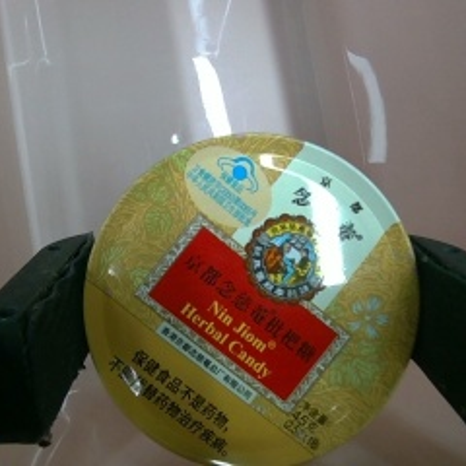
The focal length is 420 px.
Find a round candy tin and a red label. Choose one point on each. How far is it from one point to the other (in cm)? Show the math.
Round candy tin: at (251, 296), depth: about 8.0 cm
Red label: at (268, 334), depth: about 8.1 cm
Difference across the image: about 0.8 cm
Depth difference = 8.1 - 8.0 = 0.1 cm
Total distance = sqrt(difference across the image^2 + depth difference^2) = sqrt(0.8^2 + 0.1^2) = 0.8 cm
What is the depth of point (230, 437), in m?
0.082
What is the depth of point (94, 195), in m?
0.186
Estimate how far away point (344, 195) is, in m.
0.081
